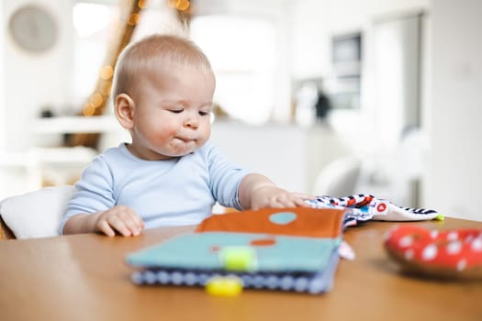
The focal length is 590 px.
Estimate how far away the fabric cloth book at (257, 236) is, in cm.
55.1
